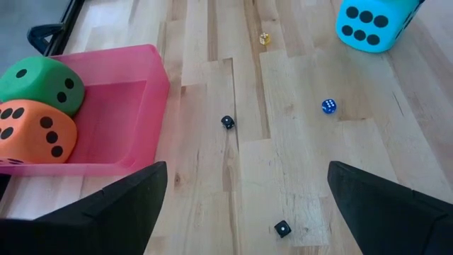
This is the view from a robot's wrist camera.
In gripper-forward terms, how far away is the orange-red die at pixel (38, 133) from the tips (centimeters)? About 18.2 centimeters, forward only.
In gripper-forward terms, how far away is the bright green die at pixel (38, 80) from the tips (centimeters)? About 23.2 centimeters, forward only.
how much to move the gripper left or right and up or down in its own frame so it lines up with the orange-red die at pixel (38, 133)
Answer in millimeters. Go 261 millimeters to the left and 51 millimeters down.
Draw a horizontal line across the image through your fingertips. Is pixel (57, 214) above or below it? Pixel (57, 214) appears below the fingertips in the image.
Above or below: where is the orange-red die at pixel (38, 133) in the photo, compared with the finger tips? In the photo, the orange-red die at pixel (38, 133) is above the finger tips.
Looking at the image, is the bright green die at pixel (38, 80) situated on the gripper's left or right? Easy: left.
